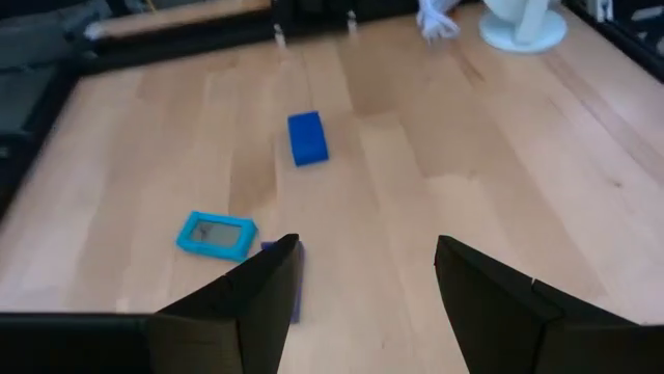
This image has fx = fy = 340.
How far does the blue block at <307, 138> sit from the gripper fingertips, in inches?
Distance is 10 in.

